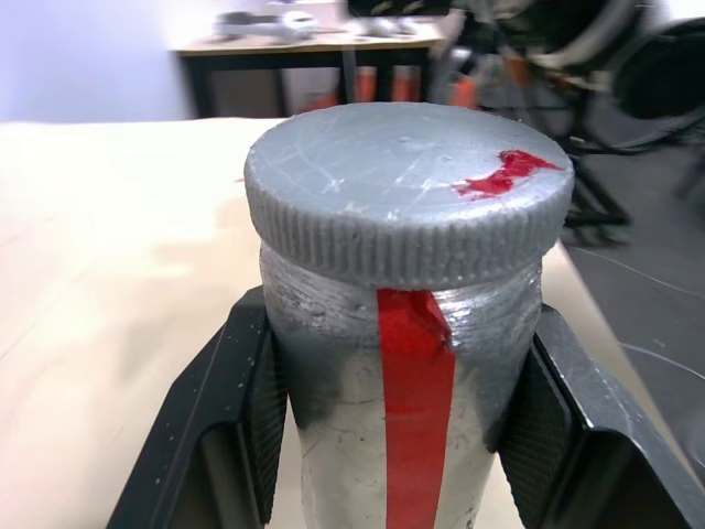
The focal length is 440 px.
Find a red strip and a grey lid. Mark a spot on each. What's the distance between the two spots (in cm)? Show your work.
Red strip: pixel (414, 333), depth ~ 5.7 cm
Grey lid: pixel (356, 187), depth ~ 5.8 cm
Offset across the image ~ 2.1 cm
Depth offset = 5.8 - 5.7 = 0.1 cm
Total distance = sqrt(offset across the image**2 + depth offset**2) = sqrt(2.1**2 + 0.1**2) = 2.1 cm
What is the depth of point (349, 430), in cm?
6.8
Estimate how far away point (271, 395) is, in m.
0.070
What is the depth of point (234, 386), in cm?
6.3
